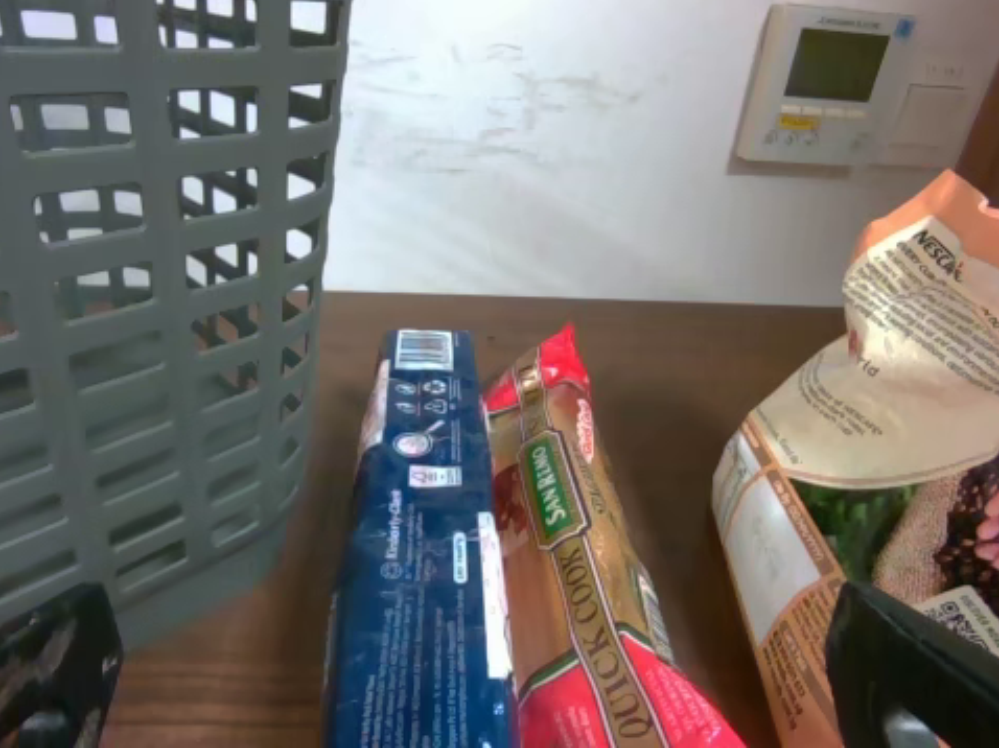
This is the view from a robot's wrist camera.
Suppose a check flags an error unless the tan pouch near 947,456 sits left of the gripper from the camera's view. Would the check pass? No.
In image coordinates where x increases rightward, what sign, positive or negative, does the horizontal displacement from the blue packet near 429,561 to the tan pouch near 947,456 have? Positive.
